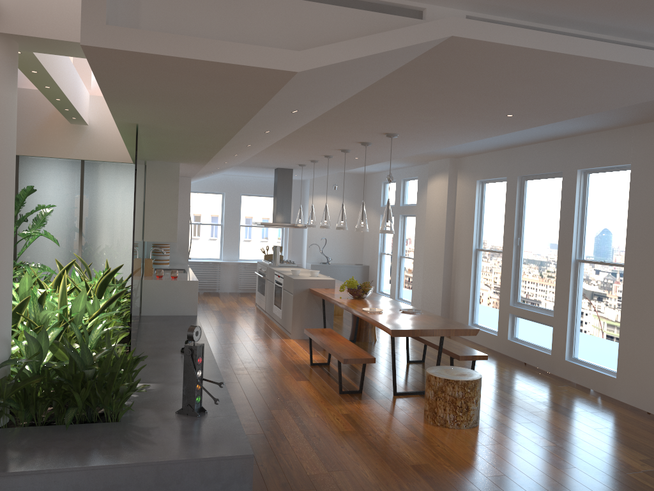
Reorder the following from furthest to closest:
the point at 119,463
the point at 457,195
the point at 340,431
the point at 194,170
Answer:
the point at 457,195
the point at 194,170
the point at 340,431
the point at 119,463

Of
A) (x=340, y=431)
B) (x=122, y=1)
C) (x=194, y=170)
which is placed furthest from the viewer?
(x=194, y=170)

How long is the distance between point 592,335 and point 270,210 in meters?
7.95

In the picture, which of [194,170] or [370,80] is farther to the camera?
[194,170]

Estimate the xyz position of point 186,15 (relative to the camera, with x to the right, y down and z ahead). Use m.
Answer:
(-0.61, -0.99, 2.45)

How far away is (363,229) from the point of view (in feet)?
20.7

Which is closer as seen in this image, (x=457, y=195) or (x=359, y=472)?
(x=359, y=472)

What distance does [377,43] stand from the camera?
101 inches

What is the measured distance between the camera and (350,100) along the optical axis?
4163mm

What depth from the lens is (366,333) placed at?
307 inches

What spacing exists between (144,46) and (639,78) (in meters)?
2.70

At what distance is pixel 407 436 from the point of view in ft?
14.4

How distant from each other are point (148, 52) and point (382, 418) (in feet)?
11.6

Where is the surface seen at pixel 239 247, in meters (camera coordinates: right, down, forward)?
(-1.92, 0.04, 12.45)

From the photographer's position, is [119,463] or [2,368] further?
[2,368]

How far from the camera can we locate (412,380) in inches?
235

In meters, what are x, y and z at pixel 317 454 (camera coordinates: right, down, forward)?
(-0.06, 1.46, 3.96)

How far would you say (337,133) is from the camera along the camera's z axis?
5736 millimetres

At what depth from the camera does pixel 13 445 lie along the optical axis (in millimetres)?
2985

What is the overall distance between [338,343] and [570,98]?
10.5 feet

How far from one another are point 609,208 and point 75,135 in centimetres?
635

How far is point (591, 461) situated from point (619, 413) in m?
1.38

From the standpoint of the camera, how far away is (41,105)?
7036mm
